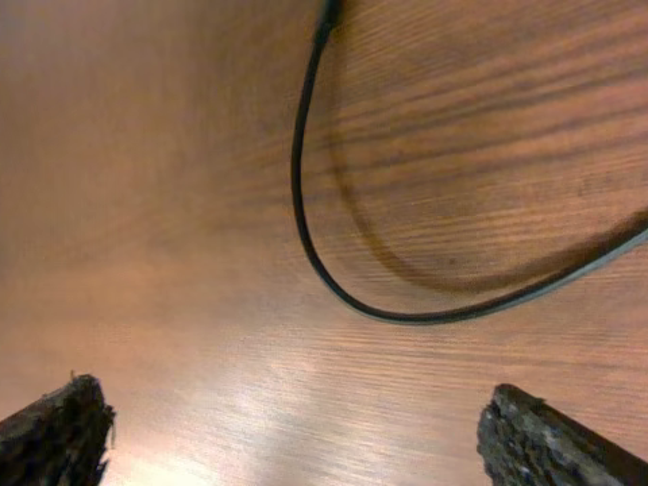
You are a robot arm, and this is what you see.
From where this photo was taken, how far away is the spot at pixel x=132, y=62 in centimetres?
28.0

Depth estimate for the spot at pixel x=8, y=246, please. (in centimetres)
46.4

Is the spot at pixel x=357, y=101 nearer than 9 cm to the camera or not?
No.

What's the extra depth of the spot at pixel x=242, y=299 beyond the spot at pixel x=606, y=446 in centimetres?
17.8

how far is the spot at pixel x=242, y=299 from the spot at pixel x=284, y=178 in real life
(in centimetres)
7.5

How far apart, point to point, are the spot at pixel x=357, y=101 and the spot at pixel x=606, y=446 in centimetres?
15.3

